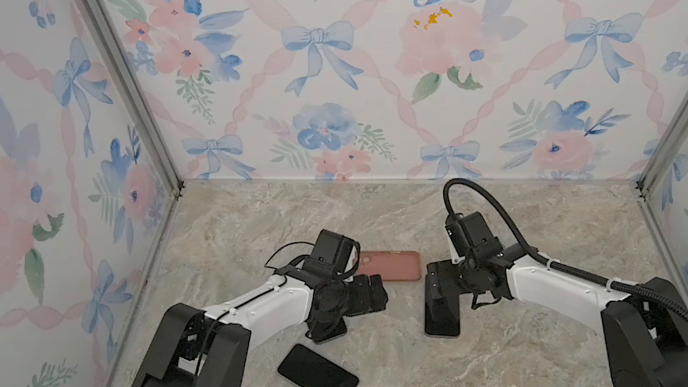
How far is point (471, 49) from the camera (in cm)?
100.6
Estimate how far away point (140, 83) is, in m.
1.044
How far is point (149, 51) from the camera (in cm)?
99.3
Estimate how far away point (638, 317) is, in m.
0.528
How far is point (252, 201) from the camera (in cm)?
120.2
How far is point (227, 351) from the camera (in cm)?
49.1
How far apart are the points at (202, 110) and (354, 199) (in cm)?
39.8
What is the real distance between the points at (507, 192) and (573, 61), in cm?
33.5
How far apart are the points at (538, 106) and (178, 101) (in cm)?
79.7
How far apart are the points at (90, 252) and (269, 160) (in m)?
0.454
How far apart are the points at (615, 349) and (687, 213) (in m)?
0.748
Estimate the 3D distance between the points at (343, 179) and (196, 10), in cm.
50.0
